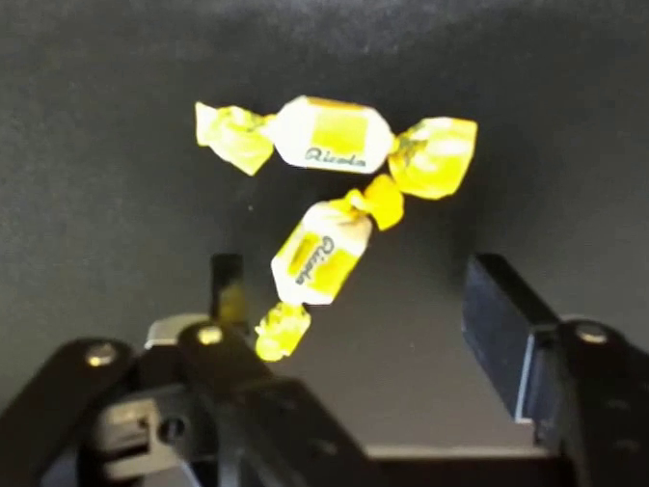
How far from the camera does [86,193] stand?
0.177m

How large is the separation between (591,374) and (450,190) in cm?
6.6

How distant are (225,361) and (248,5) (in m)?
0.089

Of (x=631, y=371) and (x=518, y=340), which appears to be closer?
(x=631, y=371)

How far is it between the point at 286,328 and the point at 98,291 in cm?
5.3

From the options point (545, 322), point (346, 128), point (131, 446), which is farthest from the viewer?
point (346, 128)

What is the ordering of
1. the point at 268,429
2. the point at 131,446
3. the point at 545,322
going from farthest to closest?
the point at 545,322
the point at 131,446
the point at 268,429

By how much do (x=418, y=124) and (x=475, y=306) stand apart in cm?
4.3

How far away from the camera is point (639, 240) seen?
7.25 inches

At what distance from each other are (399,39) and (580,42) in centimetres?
4.0

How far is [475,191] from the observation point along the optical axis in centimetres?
17.9

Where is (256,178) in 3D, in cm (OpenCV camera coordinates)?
(-1.7, -1.6, 17.7)

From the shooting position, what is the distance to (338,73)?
6.65 inches

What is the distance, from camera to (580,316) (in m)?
0.191

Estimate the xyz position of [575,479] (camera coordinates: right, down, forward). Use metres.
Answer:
(0.030, 0.029, 0.091)

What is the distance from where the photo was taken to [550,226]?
0.599ft

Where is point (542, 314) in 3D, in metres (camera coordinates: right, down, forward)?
(0.041, 0.014, 0.141)

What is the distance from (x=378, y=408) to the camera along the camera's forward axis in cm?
19.9

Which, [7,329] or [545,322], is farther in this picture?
[7,329]

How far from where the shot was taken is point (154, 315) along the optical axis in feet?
0.619

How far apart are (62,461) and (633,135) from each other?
146mm

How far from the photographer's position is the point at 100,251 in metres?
0.183
